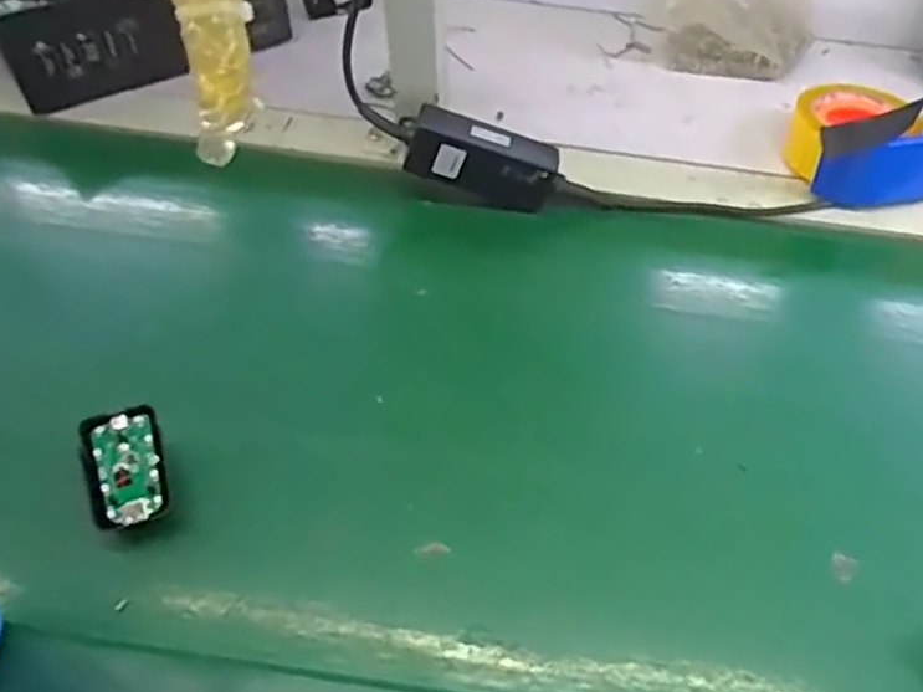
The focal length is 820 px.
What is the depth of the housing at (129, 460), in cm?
47.8
